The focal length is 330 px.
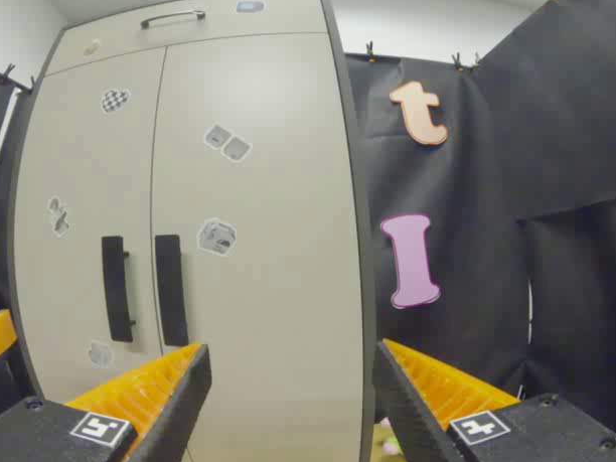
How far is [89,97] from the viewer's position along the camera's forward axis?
37.9cm

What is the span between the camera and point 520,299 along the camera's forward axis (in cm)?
95.2

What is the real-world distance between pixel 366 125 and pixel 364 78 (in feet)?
0.766

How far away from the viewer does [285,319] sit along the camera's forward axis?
0.370 metres

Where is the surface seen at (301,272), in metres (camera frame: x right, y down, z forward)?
(-0.007, 0.055, 0.376)

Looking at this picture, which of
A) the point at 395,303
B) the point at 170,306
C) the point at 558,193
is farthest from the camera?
the point at 395,303

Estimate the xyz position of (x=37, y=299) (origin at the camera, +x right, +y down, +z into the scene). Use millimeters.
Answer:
(-393, 119, 339)

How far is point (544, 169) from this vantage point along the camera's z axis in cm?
80.0

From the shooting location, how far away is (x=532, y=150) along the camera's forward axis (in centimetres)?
83.2

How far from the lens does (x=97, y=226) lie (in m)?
0.363

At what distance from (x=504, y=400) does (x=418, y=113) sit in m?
1.145

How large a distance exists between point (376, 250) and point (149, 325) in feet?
2.581

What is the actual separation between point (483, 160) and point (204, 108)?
0.996 m

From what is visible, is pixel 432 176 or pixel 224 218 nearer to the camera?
pixel 224 218

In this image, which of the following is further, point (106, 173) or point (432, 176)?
point (432, 176)

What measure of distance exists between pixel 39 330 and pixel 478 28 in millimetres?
1843

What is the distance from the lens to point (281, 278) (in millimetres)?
374

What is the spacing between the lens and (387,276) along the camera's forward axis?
1016 mm

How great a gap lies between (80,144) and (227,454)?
1.843 feet

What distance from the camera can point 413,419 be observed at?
0.090 metres

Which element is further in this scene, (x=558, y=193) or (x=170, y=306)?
(x=558, y=193)

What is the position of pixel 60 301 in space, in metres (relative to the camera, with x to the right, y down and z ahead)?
(-0.345, 0.117, 0.347)

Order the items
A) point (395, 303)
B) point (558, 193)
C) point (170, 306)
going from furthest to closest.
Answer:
point (395, 303) → point (558, 193) → point (170, 306)
